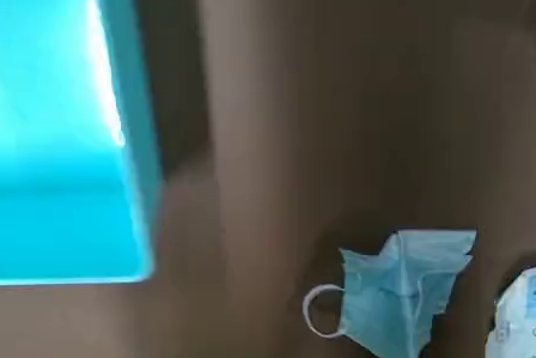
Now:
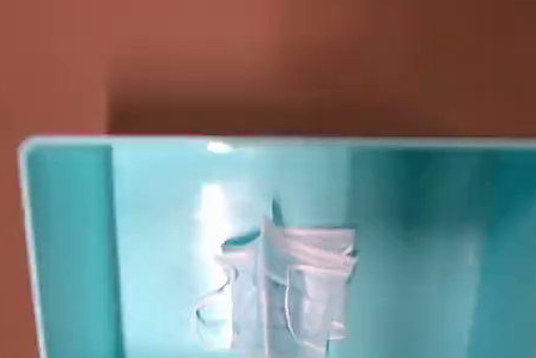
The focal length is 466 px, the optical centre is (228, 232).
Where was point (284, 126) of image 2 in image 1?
out of view
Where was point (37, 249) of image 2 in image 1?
out of view
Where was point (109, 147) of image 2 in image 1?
out of view
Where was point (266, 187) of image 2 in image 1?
out of view
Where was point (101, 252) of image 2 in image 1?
out of view
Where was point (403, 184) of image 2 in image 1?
out of view
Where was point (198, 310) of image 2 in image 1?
out of view
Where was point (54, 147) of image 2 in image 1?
out of view
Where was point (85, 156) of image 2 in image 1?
out of view
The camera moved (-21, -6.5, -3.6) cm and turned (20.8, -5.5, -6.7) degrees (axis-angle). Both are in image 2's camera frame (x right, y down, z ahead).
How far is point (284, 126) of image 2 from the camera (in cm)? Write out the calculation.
Match in image 1: out of view, so can't triangulate
Depth by eye ~ 34.9 cm
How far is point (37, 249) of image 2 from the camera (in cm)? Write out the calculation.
Match in image 1: out of view, so can't triangulate
Depth by eye ~ 30.3 cm
